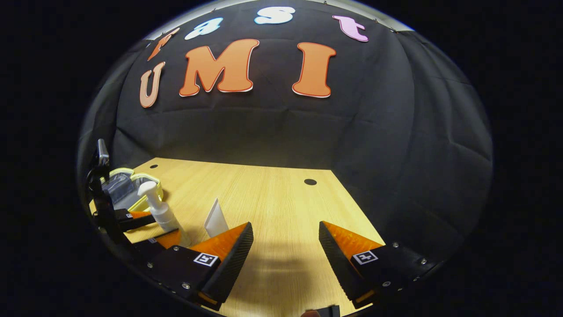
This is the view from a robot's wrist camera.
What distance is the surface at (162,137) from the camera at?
56 centimeters
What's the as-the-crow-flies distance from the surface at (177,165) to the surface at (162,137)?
22 centimeters
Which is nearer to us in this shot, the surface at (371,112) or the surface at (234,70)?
The surface at (234,70)
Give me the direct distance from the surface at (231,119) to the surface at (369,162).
67 centimeters
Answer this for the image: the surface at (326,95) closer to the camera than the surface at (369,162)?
Yes
